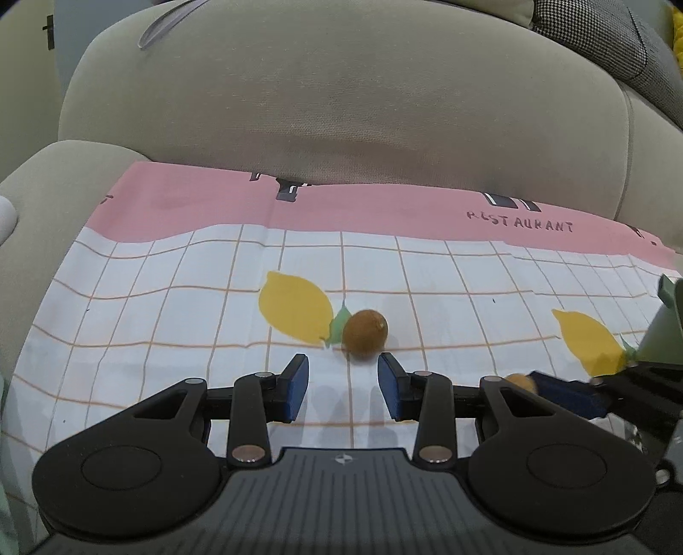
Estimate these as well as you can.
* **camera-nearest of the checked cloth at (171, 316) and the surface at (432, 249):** checked cloth at (171, 316)
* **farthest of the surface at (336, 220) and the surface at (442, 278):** surface at (336, 220)
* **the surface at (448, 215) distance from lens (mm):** 316
